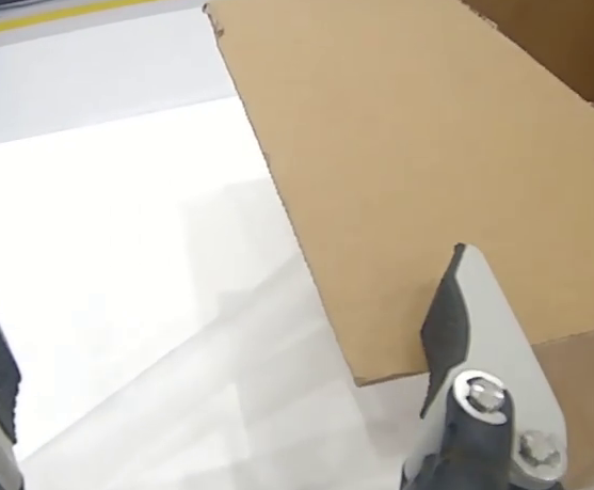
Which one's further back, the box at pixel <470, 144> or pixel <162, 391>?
pixel <162, 391>
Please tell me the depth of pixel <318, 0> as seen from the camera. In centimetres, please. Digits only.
25.2
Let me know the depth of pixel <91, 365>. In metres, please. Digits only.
0.286
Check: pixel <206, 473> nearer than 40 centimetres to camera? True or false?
true
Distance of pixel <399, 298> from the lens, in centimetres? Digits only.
14.2
